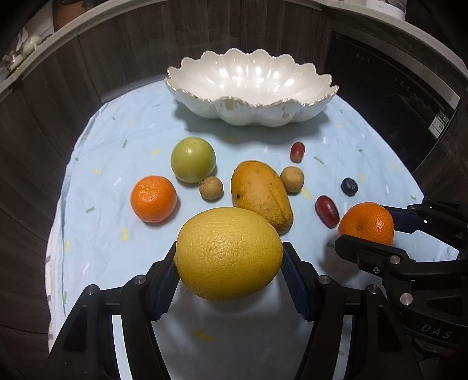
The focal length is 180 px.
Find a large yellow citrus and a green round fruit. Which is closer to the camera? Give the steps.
Large yellow citrus: pixel (228, 251), depth ≈ 7.6 cm
Green round fruit: pixel (192, 157), depth ≈ 16.4 cm
Comparison: 7.6 < 16.4
Closer to the camera: large yellow citrus
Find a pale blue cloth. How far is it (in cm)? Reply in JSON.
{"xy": [254, 337], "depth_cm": 10.9}
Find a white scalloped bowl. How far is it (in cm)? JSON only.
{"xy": [257, 87], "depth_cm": 31.3}
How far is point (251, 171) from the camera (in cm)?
15.6
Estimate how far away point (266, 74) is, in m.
0.318
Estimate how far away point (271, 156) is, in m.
0.212
